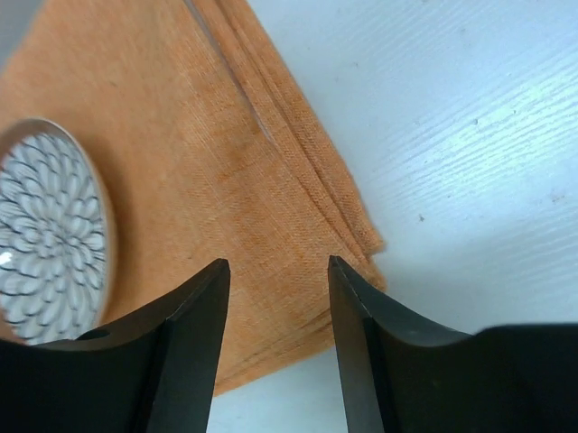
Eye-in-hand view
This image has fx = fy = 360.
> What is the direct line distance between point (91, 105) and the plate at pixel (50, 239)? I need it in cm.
12.9 cm
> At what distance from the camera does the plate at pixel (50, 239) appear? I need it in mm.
324 mm
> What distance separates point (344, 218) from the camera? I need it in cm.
19.7 cm
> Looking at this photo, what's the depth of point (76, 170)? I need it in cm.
29.8 cm
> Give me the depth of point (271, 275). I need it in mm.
204 mm
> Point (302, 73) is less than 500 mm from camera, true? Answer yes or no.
yes
